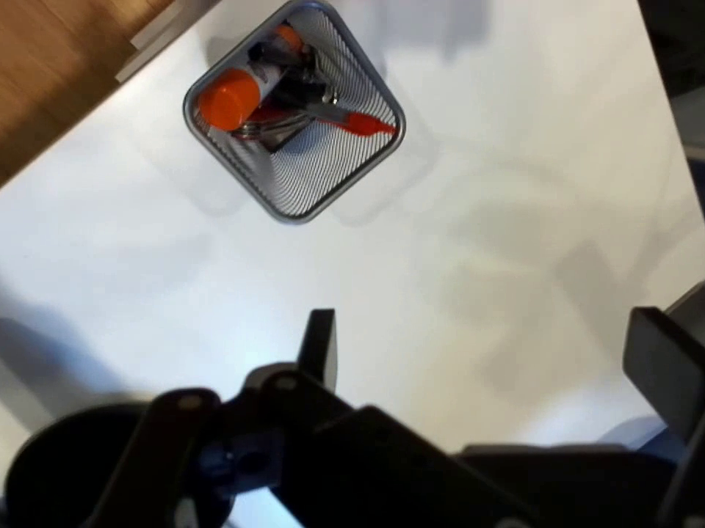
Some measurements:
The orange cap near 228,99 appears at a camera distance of 0.292 metres.
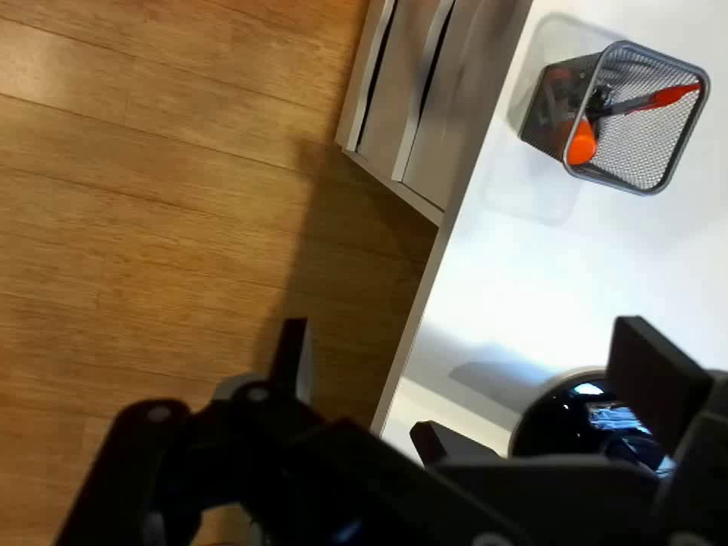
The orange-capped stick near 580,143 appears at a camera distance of 0.438 metres.
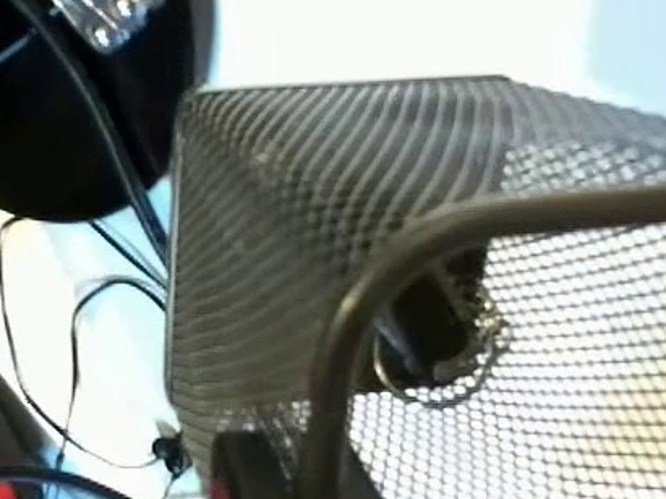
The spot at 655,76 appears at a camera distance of 0.363 metres.
